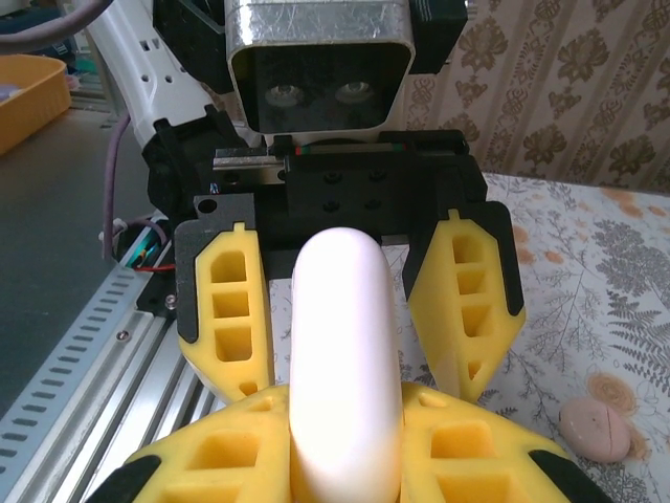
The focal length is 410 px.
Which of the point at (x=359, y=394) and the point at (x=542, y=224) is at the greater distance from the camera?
The point at (x=542, y=224)
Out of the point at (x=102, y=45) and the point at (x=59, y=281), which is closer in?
The point at (x=102, y=45)
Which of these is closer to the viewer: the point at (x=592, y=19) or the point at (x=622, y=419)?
The point at (x=622, y=419)
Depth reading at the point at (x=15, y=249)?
43.5 centimetres
